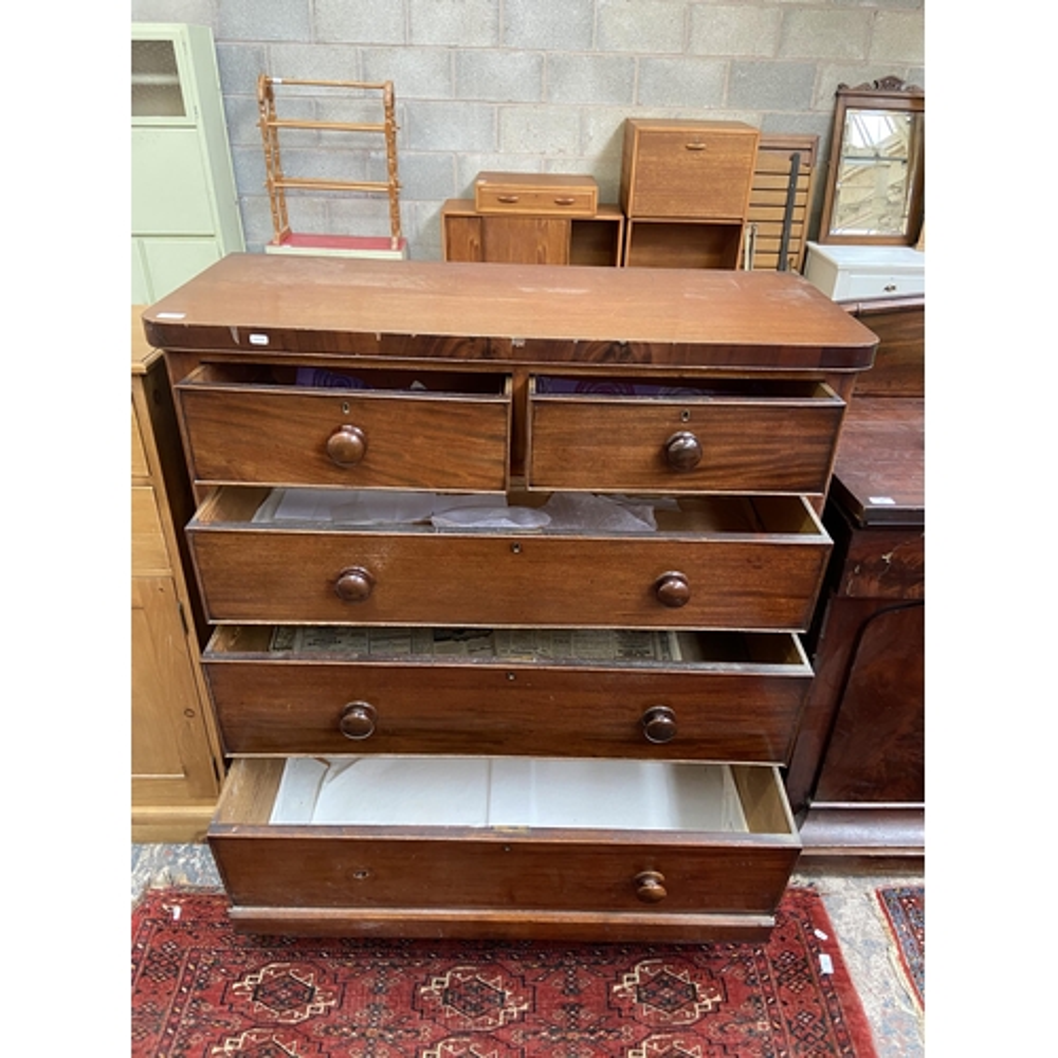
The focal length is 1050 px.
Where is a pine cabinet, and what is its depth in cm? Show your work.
Pixel: (163, 625)
Opposite edges: (138, 307), (176, 841)
Apparent size = sqrt((176 - 138)^2 + (841 - 307)^2) = 535 px
Real size: about 108.6 cm
Distance = focal length * real size / apparent size = 1050 * 108.6 / 535 = 213.1 cm
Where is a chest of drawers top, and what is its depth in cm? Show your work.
Pixel: (513, 318)
Opposite edges: (157, 305), (874, 337)
Apparent size = sqrt((874 - 157)^2 + (337 - 305)^2) = 718 px
Real size: about 119.4 cm
Distance = focal length * real size / apparent size = 1050 * 119.4 / 718 = 174.6 cm
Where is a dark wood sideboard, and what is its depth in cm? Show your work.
Pixel: (872, 616)
Opposite edges: (855, 853), (894, 303)
Apparent size = sqrt((894 - 855)^2 + (853 - 303)^2) = 551 px
Real size: about 111.6 cm
Distance = focal length * real size / apparent size = 1050 * 111.6 / 551 = 212.7 cm
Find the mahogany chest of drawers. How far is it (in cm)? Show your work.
Pixel: (506, 587)
Opposite edges: (481, 269), (538, 936)
Apparent size = sqrt((538 - 481)^2 + (936 - 269)^2) = 669 px
Real size: about 118.8 cm
Distance = focal length * real size / apparent size = 1050 * 118.8 / 669 = 186.5 cm
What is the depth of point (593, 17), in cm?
418.9
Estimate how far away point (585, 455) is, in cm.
171.8
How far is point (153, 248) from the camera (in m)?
4.309
